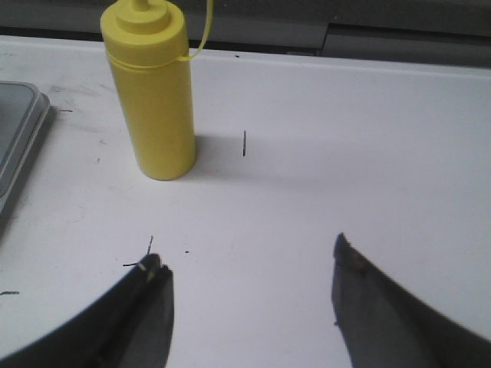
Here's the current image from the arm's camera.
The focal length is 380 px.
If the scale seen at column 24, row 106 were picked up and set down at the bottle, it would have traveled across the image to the right.
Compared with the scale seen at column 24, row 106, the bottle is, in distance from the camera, closer.
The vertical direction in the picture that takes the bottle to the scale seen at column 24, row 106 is down.
